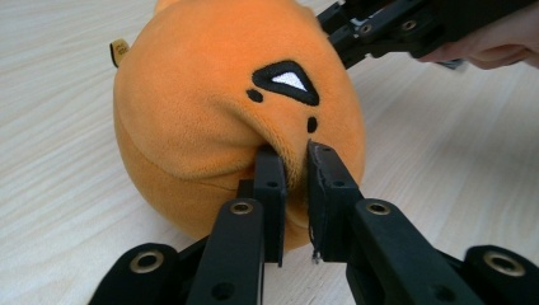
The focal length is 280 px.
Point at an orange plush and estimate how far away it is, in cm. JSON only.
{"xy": [233, 85], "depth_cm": 9.0}
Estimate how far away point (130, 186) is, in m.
0.169
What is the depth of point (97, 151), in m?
0.180
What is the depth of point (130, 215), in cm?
15.8
